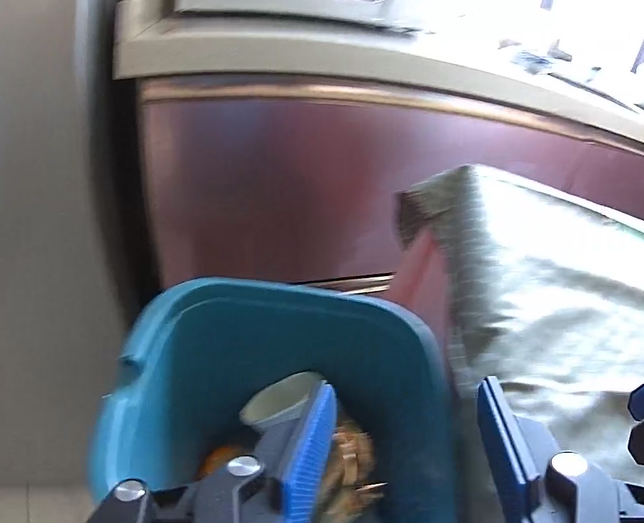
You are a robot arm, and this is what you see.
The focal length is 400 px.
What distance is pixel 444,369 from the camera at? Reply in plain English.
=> It's about 226 mm away.
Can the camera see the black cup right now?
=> No
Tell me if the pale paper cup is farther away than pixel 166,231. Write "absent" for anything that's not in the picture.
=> No
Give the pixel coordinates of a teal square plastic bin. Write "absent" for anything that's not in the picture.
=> 192,336
